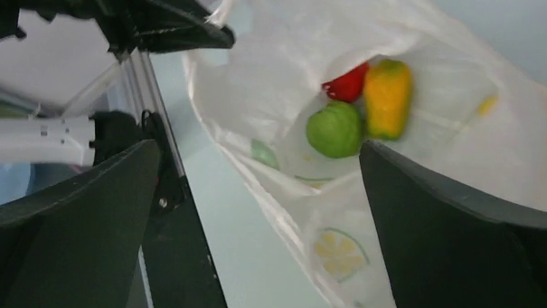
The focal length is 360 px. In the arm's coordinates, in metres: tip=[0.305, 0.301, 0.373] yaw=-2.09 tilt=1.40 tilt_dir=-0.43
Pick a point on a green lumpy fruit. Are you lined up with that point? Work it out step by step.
Green lumpy fruit: pixel (334, 129)
Going straight down, the gripper lands at: (392, 241)
Error right in the picture ≈ -0.044 m
Error up in the picture ≈ 0.136 m
Picture right, in the arm's axes = (cos(yaw), sin(yaw)) = (cos(-2.09), sin(-2.09)) = (-0.496, -0.868)
Picture up, in the arm's axes = (-sin(yaw), cos(yaw)) = (0.868, -0.496)
Move = error right · picture right + error up · picture up = -0.044 · (-0.496, -0.868) + 0.136 · (0.868, -0.496) = (0.140, -0.029) m
New position = tip + move = (0.305, 0.301) + (0.140, -0.029) = (0.445, 0.272) m
Distance to move = √(0.140² + (-0.029)²) = 0.143 m
Lined up (within 0.02 m)? 0.143 ≥ 0.02, so no
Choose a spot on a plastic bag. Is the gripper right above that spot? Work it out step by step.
Plastic bag: pixel (321, 17)
Going straight down, the gripper lands at: (392, 241)
Error right in the picture ≈ -0.014 m
Error up in the picture ≈ 0.213 m
Picture right, in the arm's axes = (cos(yaw), sin(yaw)) = (cos(-2.09), sin(-2.09)) = (-0.496, -0.868)
Picture up, in the arm's axes = (-sin(yaw), cos(yaw)) = (0.868, -0.496)
Move = error right · picture right + error up · picture up = -0.014 · (-0.496, -0.868) + 0.213 · (0.868, -0.496) = (0.192, -0.093) m
New position = tip + move = (0.305, 0.301) + (0.192, -0.093) = (0.497, 0.208) m
Distance to move = √(0.192² + (-0.093)²) = 0.213 m
Lined up (within 0.02 m)? 0.213 ≥ 0.02, so no
